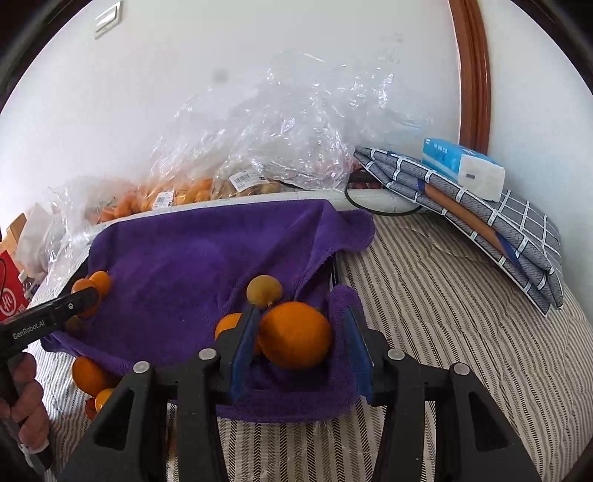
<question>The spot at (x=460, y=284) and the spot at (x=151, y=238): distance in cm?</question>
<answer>37.2 cm</answer>
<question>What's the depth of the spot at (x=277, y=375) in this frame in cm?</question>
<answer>13.0 cm</answer>
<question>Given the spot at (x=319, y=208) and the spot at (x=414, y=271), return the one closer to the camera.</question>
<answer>The spot at (x=414, y=271)</answer>
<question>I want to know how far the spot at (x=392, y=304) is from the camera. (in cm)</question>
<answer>17.5 cm</answer>
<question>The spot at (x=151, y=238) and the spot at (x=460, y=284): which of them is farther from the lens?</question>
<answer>The spot at (x=151, y=238)</answer>
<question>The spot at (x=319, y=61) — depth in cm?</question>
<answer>22.2 cm</answer>
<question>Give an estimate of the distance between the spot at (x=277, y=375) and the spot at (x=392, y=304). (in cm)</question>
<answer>10.7 cm</answer>
